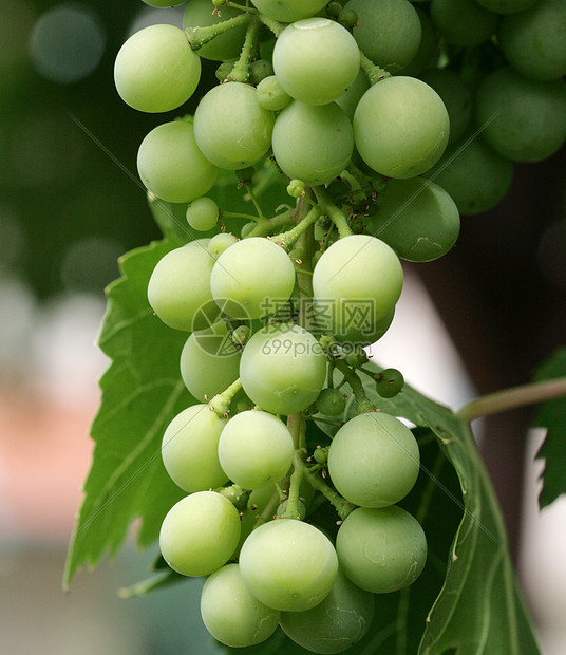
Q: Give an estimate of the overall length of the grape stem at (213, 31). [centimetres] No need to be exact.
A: 1
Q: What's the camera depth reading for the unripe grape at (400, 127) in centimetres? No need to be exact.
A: 18
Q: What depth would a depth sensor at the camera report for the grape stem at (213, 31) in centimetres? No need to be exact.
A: 19
